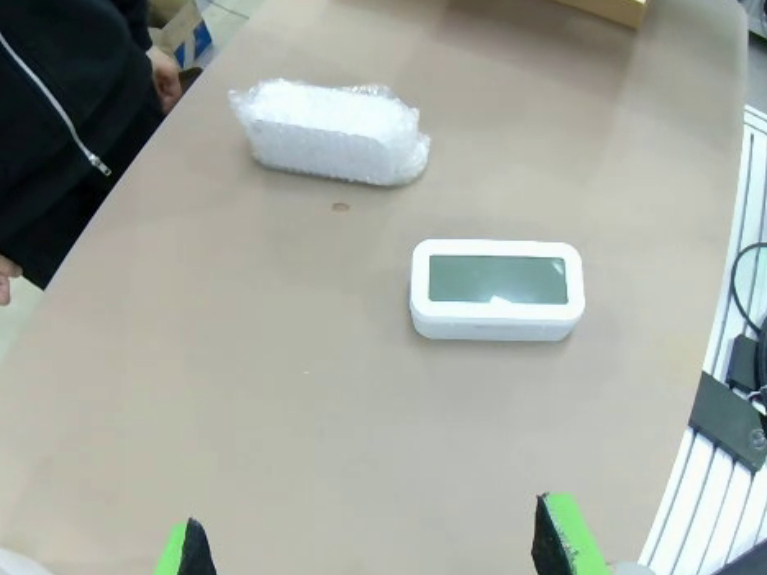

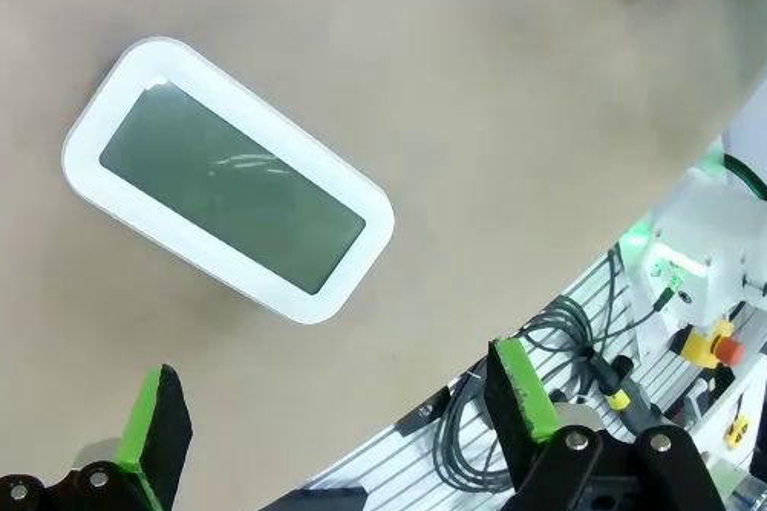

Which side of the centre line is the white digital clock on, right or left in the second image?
left
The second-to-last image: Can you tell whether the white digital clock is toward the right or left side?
right
